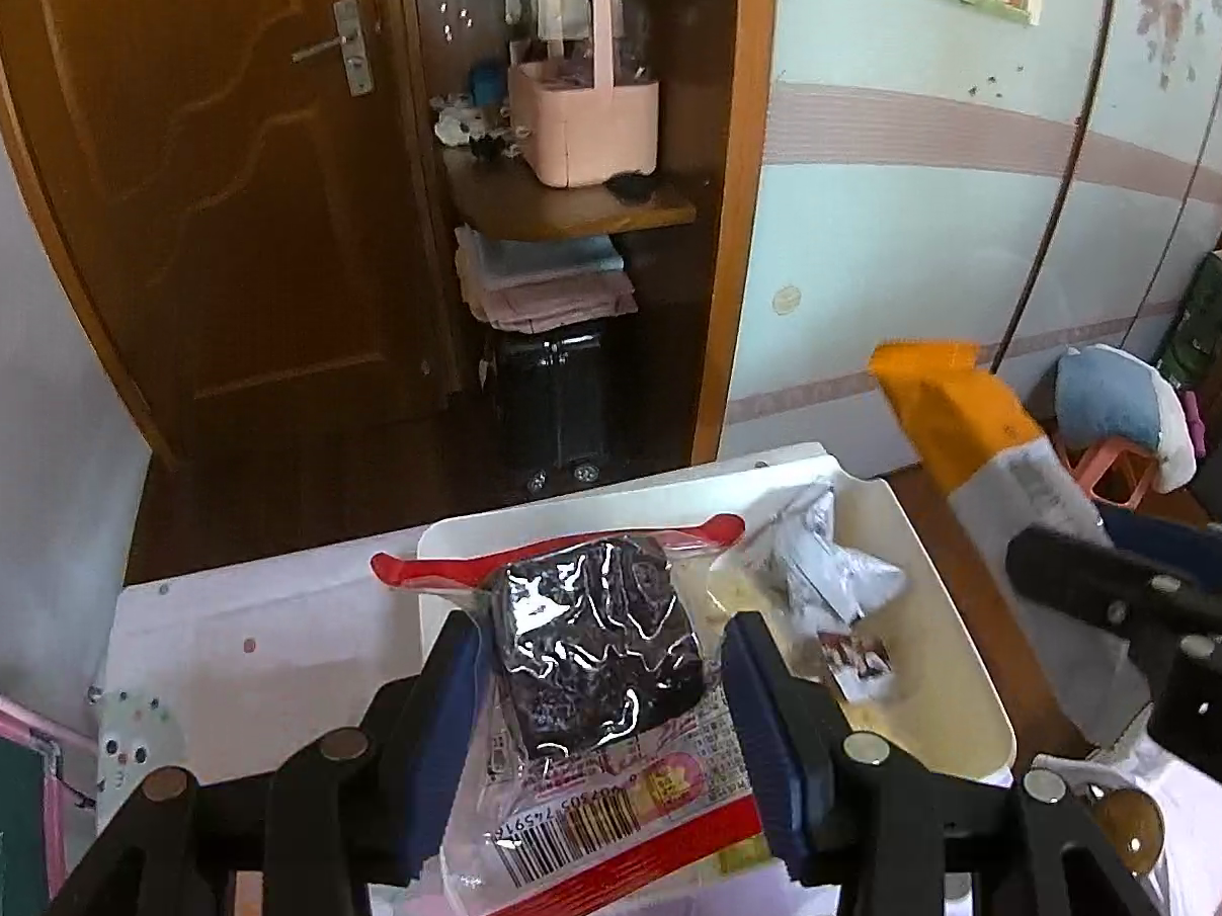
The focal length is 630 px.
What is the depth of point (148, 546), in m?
1.211
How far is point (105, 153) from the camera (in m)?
0.832
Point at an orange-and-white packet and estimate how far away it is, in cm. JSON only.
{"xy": [990, 459], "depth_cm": 13.5}
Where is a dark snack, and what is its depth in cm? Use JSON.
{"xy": [596, 637], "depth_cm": 11.2}
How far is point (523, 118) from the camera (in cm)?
80.8
